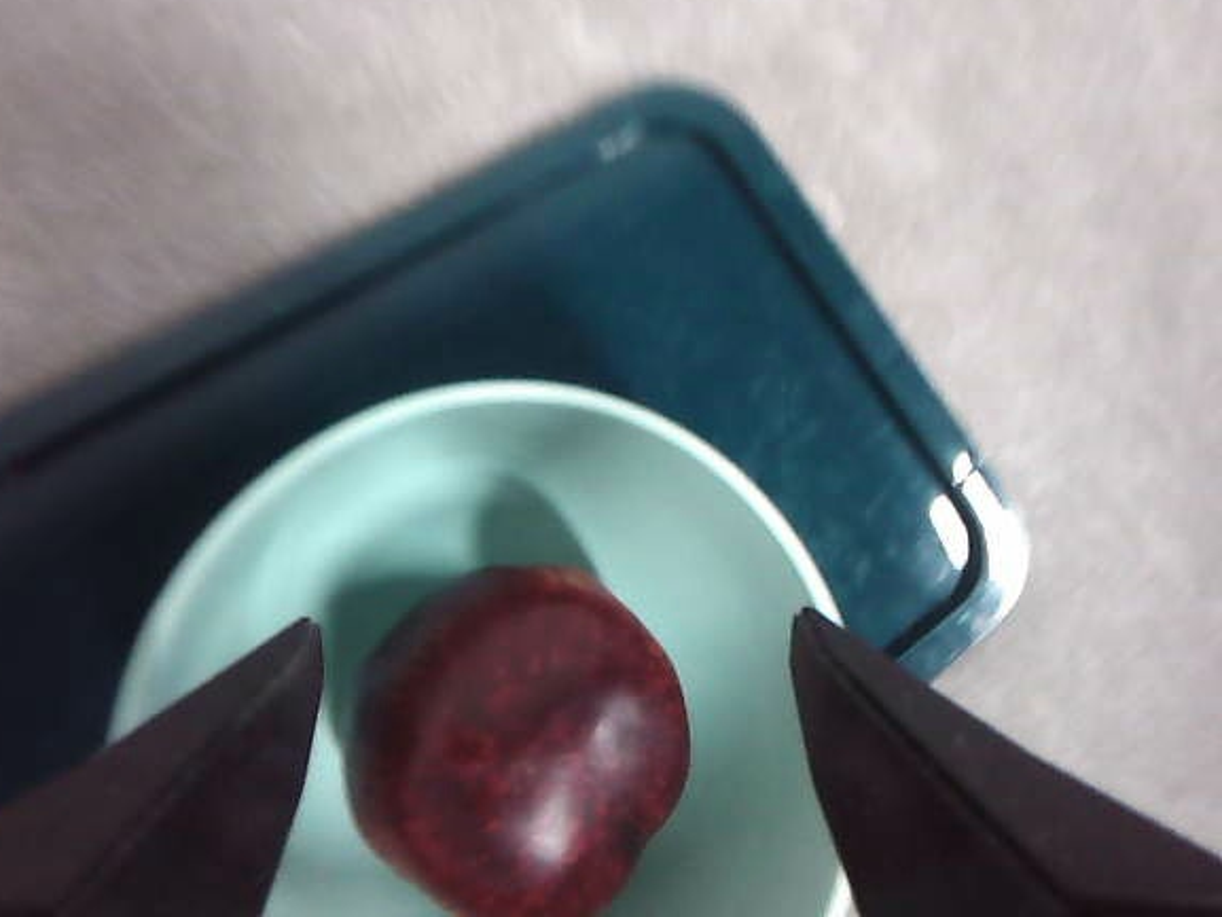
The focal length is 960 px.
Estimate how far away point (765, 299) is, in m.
0.246
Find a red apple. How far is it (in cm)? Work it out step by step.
Position in the image: (517, 752)
Endpoints: (404, 873), (634, 618)
Size in pixels = √((634 - 404)² + (873 - 618)²) = 343 px
Real size ≈ 5.6 cm
Depth = focal length · real size / size in pixels = 960 · 5.6 / 343 = 15.7 cm
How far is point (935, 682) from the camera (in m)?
0.238
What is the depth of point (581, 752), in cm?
15.5
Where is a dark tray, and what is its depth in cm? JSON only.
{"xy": [640, 259], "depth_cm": 23.9}
